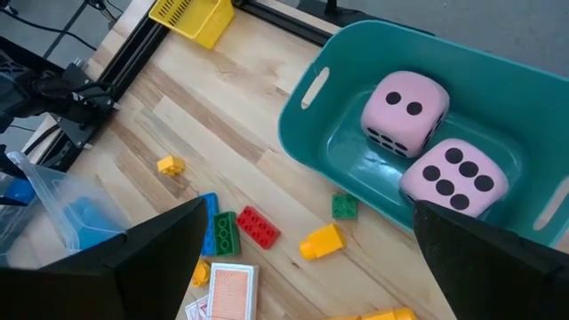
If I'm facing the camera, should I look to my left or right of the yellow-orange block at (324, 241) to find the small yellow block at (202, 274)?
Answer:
Right
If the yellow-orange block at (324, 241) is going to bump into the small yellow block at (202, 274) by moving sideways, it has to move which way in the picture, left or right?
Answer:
Left
